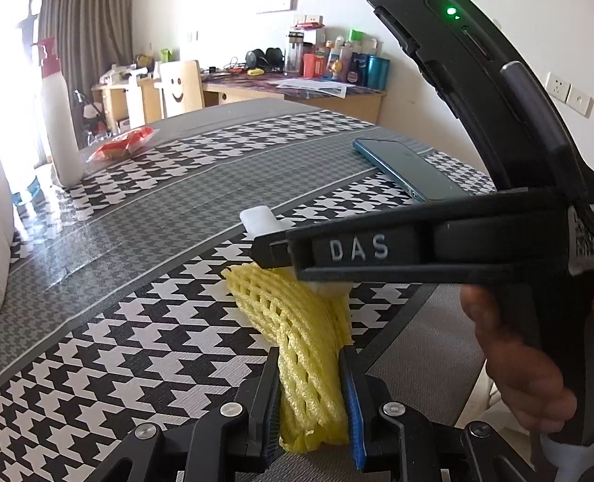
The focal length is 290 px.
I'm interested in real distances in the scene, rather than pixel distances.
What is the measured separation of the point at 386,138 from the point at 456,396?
40.6 centimetres

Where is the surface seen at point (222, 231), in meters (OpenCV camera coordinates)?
(-0.054, -0.008, 0.204)

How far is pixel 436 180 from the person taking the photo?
28.0 cm

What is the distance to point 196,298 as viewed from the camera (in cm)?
15.4

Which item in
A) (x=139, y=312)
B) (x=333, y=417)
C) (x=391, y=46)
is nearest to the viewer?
(x=333, y=417)

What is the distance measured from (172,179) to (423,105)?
105.2 centimetres

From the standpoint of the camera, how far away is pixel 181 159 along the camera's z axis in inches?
12.24

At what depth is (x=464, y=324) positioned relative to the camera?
0.149m

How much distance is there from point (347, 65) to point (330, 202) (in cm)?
107.1

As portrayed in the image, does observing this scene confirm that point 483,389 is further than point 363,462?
Yes

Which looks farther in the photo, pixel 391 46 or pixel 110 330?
pixel 391 46

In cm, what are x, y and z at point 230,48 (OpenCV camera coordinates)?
(-43.3, -126.6, 151.4)

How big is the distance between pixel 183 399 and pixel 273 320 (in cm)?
5.6

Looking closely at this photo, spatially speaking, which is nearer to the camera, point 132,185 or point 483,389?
point 483,389

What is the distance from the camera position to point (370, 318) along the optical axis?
0.151 metres

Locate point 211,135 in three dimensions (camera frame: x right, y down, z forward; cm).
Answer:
(-12.2, -15.4, 38.0)

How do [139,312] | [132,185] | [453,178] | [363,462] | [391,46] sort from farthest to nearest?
1. [391,46]
2. [453,178]
3. [132,185]
4. [139,312]
5. [363,462]

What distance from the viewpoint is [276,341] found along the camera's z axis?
0.120m

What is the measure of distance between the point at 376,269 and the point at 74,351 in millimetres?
161

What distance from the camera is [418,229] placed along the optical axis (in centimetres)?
6.2

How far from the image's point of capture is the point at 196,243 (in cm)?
19.2

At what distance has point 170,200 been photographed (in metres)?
0.237

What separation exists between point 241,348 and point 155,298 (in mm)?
63
